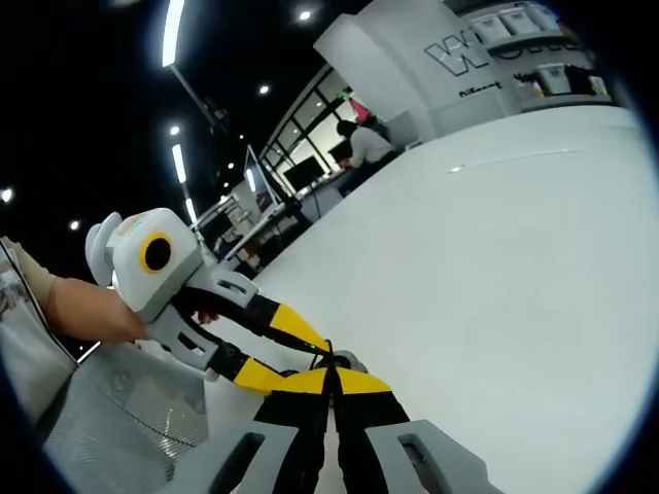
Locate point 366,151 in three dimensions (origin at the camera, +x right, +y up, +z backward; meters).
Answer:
(0.311, 1.007, -1.814)

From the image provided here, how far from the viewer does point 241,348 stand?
0.291 metres

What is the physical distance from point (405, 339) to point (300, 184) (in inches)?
93.69

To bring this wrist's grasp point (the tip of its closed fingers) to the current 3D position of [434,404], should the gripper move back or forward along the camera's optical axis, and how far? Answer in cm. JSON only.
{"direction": "back", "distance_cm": 3.1}

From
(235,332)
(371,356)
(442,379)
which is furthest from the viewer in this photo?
(235,332)

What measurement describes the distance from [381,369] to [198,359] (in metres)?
0.128

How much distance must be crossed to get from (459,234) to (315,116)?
142.95 inches

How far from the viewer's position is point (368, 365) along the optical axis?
0.149m

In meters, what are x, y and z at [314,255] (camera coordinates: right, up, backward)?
(-0.036, 0.010, -0.437)

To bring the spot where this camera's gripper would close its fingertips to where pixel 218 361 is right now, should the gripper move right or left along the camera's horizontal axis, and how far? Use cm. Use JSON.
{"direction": "left", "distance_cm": 8.0}

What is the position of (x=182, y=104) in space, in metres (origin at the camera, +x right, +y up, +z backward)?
(-1.640, 1.720, -1.486)

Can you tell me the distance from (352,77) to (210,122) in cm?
209.4

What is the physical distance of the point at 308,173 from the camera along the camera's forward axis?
234.4 centimetres

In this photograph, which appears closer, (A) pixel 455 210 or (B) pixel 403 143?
(A) pixel 455 210

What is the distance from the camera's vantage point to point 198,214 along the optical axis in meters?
3.962

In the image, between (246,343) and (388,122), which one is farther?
(388,122)

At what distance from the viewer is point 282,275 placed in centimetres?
46.2

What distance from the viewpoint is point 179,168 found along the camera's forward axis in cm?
218.6

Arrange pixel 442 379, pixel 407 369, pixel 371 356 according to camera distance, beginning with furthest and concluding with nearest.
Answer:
1. pixel 371 356
2. pixel 407 369
3. pixel 442 379

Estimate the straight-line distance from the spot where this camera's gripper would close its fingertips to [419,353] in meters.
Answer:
0.056

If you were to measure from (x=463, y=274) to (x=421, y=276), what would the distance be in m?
0.044

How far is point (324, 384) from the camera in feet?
0.285

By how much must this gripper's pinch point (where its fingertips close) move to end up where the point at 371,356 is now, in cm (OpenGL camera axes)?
(2.6, -1.2, -2.9)

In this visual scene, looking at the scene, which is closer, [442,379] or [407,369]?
[442,379]

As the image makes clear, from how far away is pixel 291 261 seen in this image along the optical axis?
1.628 ft

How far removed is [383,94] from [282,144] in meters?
2.635

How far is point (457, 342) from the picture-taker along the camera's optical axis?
0.388 feet
